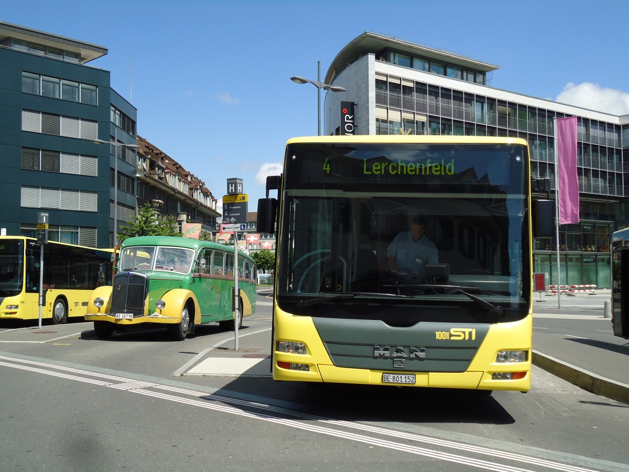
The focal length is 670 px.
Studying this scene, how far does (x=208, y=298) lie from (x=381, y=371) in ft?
38.5

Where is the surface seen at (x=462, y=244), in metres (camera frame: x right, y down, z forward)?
(1.59, 0.09, 7.20)

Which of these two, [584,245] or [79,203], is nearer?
[79,203]

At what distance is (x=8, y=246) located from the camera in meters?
22.4

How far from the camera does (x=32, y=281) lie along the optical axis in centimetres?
2241

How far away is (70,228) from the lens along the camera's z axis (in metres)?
50.8

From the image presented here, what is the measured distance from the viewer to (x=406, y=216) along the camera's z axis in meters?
7.31

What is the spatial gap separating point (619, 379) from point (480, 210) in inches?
156

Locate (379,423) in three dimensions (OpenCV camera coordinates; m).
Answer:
(0.68, 1.94, 6.95)

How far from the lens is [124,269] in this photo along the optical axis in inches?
666

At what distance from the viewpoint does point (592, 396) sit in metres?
9.15

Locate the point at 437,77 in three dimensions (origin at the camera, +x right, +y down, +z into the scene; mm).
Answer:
(10596, -13611, 57562)

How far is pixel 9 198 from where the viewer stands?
47.8m

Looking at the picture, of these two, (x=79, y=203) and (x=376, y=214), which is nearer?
(x=376, y=214)

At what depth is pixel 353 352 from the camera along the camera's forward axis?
6.95 m

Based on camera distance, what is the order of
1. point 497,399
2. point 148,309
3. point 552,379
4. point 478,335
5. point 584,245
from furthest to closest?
1. point 584,245
2. point 148,309
3. point 552,379
4. point 497,399
5. point 478,335

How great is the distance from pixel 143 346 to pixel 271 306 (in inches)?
1112

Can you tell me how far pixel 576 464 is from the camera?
5.49 meters

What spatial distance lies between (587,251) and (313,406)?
205 feet

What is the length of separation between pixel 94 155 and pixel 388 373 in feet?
162

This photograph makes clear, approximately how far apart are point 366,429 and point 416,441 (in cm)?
64

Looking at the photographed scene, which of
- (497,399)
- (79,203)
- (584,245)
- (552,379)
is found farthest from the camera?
(584,245)
